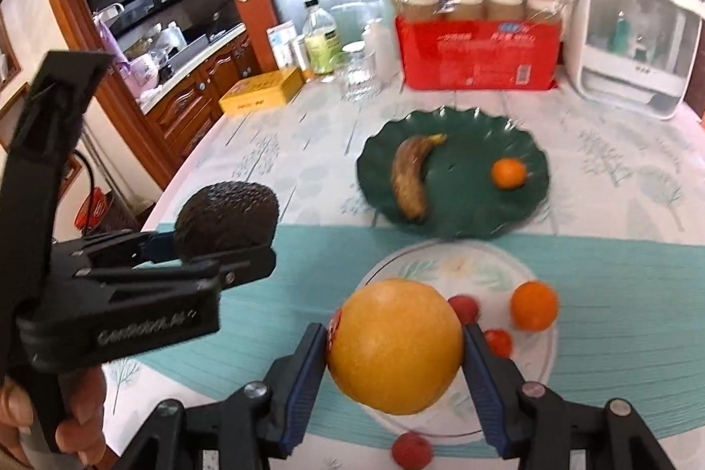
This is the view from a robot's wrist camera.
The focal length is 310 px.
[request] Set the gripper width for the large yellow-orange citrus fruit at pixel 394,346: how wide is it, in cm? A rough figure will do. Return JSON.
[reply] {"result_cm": 5}
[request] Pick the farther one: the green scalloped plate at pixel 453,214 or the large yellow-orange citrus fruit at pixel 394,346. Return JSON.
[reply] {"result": "green scalloped plate"}
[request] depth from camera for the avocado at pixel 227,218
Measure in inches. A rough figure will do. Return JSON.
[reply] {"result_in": 6}
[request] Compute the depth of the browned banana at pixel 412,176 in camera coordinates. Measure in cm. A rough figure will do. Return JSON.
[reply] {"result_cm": 34}
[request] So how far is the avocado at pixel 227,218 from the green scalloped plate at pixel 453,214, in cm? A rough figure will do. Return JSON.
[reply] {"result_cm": 25}
